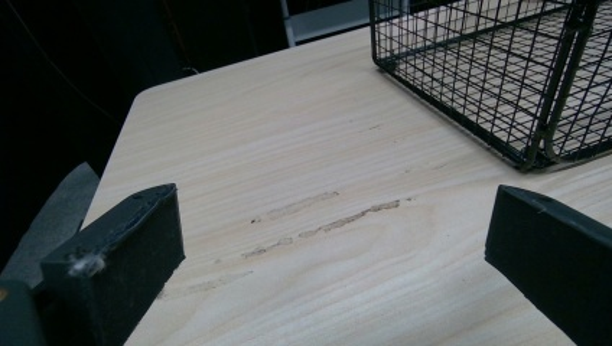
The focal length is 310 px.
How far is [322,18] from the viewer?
1.669 meters

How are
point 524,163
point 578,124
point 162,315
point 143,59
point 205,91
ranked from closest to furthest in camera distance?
point 162,315 → point 524,163 → point 578,124 → point 205,91 → point 143,59

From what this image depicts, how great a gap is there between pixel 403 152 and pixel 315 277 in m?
0.114

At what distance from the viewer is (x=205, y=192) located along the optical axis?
0.759 feet

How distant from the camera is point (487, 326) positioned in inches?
4.91

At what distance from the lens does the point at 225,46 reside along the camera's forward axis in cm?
170.7

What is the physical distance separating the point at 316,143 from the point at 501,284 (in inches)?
6.23

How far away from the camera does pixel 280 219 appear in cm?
19.4

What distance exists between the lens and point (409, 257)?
156mm

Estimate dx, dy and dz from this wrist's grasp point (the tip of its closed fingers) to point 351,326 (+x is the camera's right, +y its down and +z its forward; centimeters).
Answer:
(1.0, 5.9, 2.2)

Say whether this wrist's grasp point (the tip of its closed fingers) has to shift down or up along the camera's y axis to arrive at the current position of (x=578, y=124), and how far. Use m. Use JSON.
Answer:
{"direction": "up", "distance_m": 0.040}

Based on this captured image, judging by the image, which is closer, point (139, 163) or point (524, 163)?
point (524, 163)

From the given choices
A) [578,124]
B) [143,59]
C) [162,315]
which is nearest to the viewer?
[162,315]

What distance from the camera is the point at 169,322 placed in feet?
0.506

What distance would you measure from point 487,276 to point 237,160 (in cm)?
18.9

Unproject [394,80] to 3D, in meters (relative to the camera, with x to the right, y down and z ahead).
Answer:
(0.089, -0.094, 0.316)

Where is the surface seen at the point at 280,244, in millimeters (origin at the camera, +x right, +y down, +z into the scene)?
(-15, 41, 179)

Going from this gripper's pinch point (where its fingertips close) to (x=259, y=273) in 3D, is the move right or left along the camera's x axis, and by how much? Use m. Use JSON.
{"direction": "left", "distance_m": 0.035}

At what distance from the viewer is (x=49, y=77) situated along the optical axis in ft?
3.776

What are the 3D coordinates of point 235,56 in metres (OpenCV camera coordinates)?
(-0.394, -0.654, 1.754)

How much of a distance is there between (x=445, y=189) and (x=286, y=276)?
0.106 metres

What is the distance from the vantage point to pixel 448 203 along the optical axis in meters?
0.178

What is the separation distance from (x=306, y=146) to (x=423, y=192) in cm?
10.1

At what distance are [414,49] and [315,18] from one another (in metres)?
1.521

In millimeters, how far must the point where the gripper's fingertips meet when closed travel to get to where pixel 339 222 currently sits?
74

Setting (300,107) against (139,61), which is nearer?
(300,107)

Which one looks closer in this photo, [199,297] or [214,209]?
[199,297]
